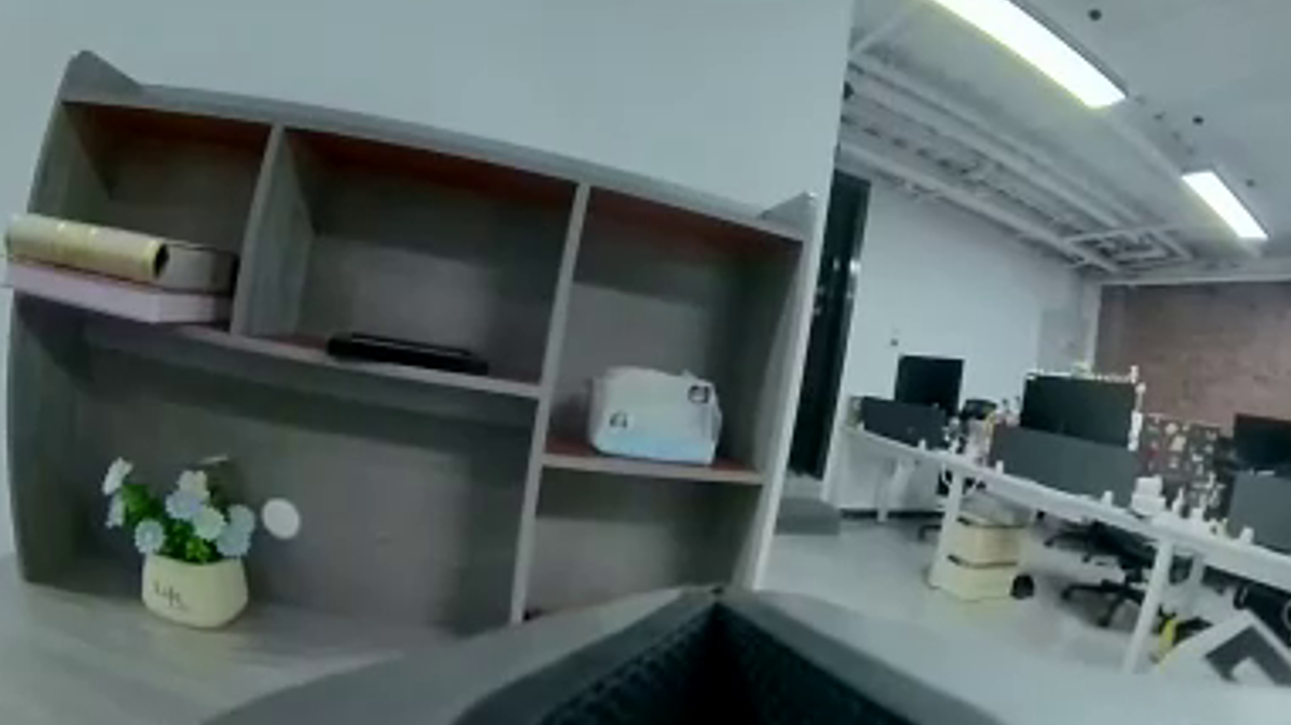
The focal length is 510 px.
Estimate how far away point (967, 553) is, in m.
2.482
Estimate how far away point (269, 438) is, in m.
0.472
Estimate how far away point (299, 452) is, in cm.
48.5
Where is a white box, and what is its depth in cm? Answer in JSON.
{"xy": [659, 411], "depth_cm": 54.0}
